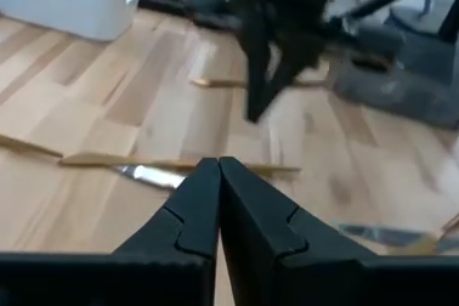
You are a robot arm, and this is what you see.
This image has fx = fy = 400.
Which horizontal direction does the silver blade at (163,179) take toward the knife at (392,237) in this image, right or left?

right

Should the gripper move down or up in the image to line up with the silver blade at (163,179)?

down

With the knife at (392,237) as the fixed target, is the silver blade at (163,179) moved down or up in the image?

down

